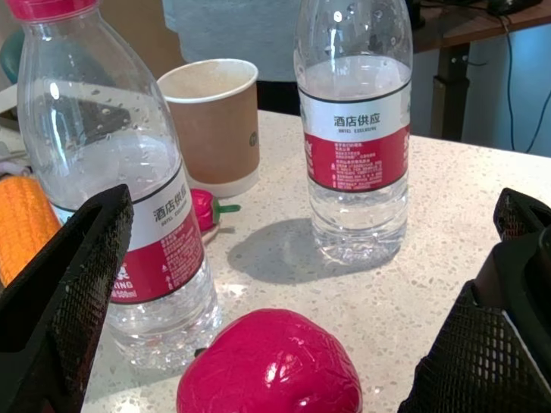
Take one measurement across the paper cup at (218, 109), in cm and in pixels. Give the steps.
Real size ≈ 11.4 cm
Edge pixels: (202, 61), (245, 191)
Size in the image = √((245 − 202)² + (191 − 61)²) = 137 px
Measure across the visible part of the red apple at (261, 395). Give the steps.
Real size ≈ 7.6 cm
Edge pixels: (176, 395), (361, 395)
Size in the image = 361 − 176 = 185 px
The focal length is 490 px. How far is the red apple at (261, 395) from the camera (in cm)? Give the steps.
Depth = focal length × real size / size in the image = 490 × 7.6 / 185 = 20.1 cm
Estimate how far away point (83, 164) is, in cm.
19.8
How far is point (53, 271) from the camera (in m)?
0.10
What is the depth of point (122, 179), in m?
0.20
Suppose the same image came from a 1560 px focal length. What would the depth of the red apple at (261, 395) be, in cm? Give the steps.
Depth = focal length × real size / size in the image = 1560 × 7.6 / 185 = 64.1 cm
